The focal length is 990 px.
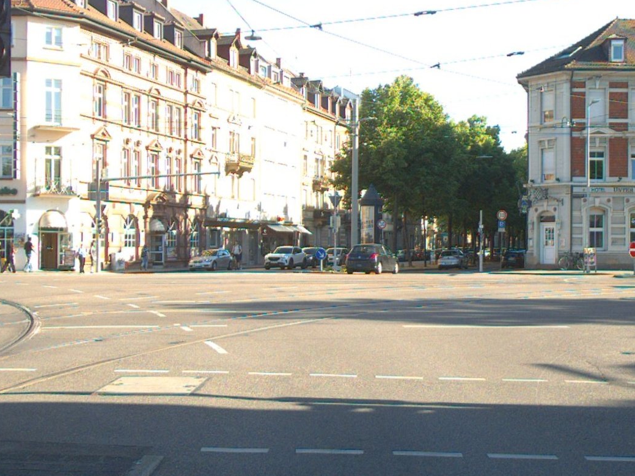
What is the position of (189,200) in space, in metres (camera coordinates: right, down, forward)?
(-9.53, -2.68, 73.86)

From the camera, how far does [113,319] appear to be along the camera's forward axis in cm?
1758

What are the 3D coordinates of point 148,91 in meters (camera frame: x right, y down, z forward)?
(-11.58, -9.60, 68.54)

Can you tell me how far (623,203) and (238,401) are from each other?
5185 centimetres

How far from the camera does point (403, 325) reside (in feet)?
55.3

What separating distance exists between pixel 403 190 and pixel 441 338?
5687 centimetres

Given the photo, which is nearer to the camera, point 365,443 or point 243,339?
point 365,443

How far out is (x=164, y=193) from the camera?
229 feet

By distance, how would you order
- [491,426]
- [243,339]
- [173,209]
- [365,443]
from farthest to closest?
1. [173,209]
2. [243,339]
3. [491,426]
4. [365,443]

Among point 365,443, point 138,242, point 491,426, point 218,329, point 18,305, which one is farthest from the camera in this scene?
point 138,242

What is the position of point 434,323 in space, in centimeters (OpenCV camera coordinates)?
(205, 142, 1718)

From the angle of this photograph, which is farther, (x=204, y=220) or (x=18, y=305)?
(x=204, y=220)

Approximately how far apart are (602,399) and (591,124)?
50162 millimetres

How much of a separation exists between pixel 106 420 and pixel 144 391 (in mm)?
1506

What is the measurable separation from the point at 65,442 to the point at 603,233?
53.7 m

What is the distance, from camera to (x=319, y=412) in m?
8.50

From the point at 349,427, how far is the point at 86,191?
179ft

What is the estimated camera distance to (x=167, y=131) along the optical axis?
71.3m

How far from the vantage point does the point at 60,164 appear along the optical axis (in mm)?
58897

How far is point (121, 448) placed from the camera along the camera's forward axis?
694 cm

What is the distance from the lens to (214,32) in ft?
256

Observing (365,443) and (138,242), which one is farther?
(138,242)

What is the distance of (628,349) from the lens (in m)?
13.6
